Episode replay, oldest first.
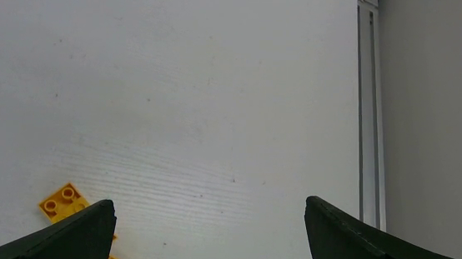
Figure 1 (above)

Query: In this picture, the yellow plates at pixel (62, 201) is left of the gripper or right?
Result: left
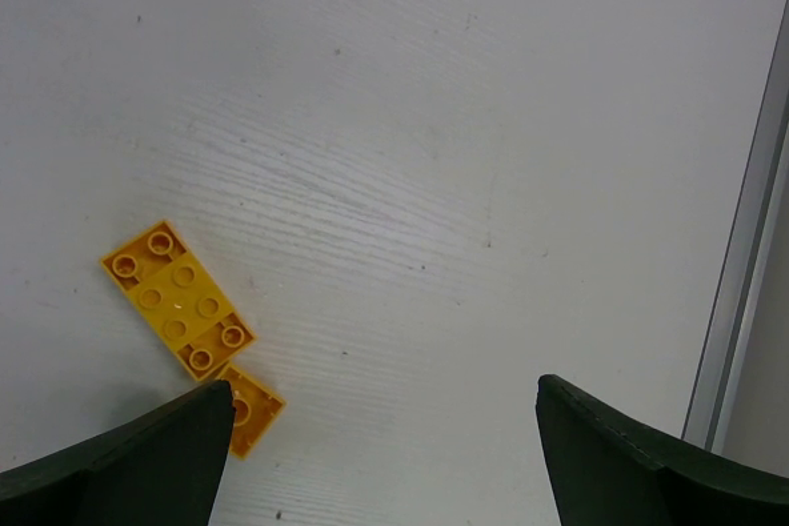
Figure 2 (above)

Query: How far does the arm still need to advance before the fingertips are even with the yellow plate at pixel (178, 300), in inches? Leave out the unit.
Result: 2.6
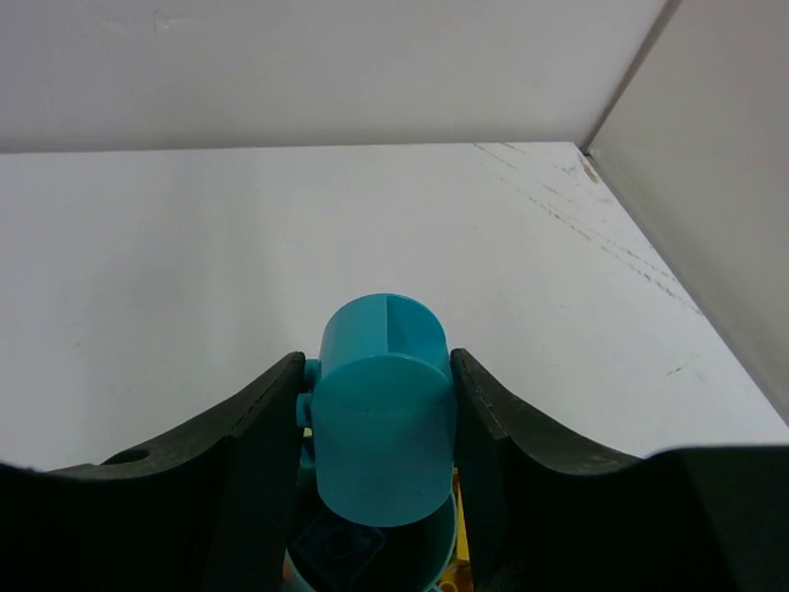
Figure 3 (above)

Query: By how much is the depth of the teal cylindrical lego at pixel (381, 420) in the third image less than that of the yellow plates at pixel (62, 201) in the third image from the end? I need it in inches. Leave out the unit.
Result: 5.8
